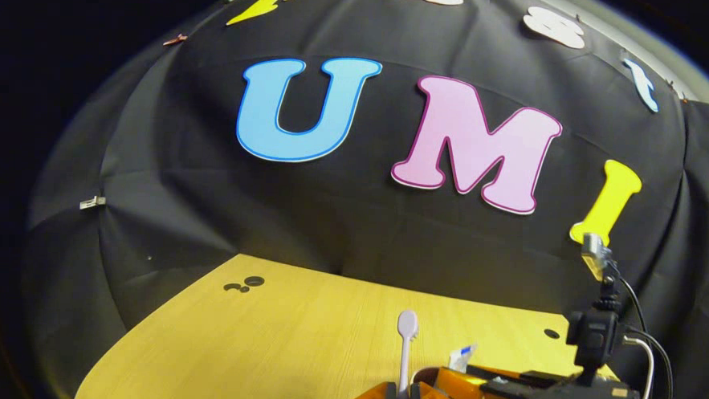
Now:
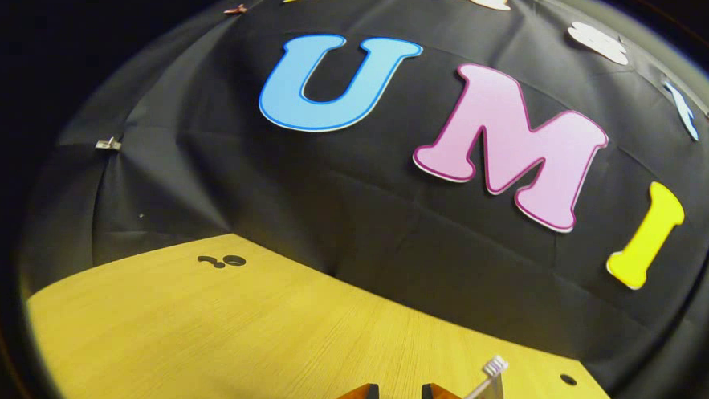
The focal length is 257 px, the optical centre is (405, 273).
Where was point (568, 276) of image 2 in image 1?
[536, 249]
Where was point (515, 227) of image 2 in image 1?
[485, 216]
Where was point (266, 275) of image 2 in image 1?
[286, 288]
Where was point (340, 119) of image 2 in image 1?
[321, 147]
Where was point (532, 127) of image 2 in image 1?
[491, 130]
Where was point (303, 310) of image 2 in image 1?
[328, 311]
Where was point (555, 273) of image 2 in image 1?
[524, 248]
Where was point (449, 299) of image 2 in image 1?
[439, 279]
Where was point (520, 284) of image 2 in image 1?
[496, 261]
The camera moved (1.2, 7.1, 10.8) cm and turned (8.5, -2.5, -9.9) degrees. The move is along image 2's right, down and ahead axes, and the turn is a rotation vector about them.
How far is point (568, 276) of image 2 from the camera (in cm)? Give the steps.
Match in image 1: (536, 249)
Lens distortion: too large to triangulate
Estimated depth ≈ 47.8 cm
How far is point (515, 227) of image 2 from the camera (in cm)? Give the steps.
Match in image 1: (485, 216)
Lens distortion: too large to triangulate
Estimated depth ≈ 45.1 cm
